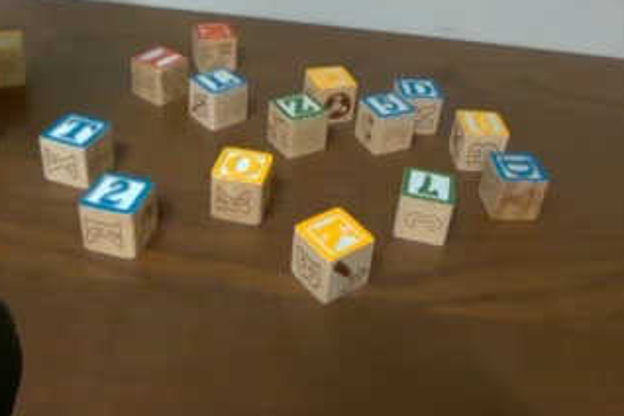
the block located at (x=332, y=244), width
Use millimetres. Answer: 44 mm
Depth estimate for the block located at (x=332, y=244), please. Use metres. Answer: 0.309 m
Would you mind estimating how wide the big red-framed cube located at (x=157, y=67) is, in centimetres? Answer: 3.9 cm
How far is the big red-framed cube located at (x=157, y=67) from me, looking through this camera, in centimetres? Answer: 44.7 cm
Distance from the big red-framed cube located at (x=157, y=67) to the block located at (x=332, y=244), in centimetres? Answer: 20.8 cm
